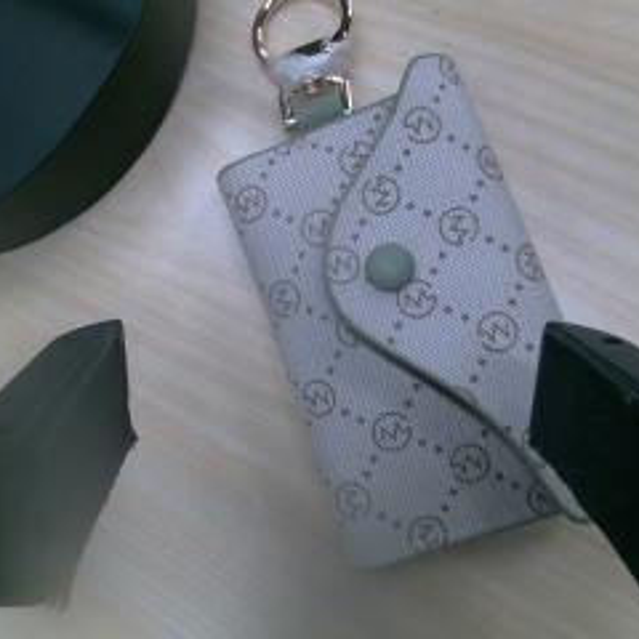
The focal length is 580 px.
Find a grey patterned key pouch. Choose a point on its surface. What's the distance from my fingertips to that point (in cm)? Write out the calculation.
Where the fingertips would meet: at (324, 352), depth ≈ 11.2 cm
Grey patterned key pouch: at (395, 264), depth ≈ 12.3 cm
Ahead = object depth - fingertip depth = 12.3 - 11.2 = 1.1 cm
Right of the fingertips ≈ 1.6 cm
Down from the fingertips ≈ -1.8 cm
Total distance = sqrt(ahead^2 + right^2 + down^2) = sqrt(1.1^2 + 1.6^2 + (-1.8)^2) = 2.6 cm
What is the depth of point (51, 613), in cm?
15.9
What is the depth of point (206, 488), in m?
0.155
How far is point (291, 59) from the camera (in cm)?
14.9
